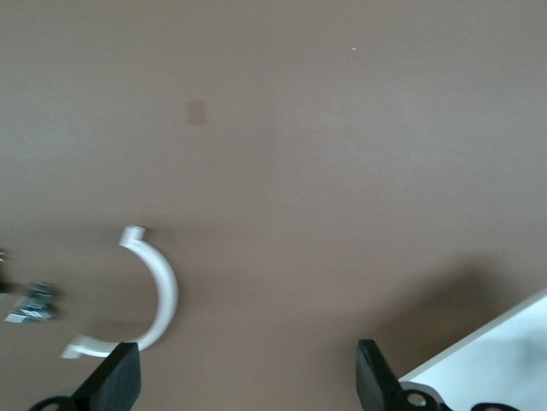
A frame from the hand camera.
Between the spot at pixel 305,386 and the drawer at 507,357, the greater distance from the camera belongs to the spot at pixel 305,386.
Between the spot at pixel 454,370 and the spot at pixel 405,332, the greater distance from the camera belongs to the spot at pixel 405,332.
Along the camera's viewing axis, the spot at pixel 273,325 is 50 centimeters out.
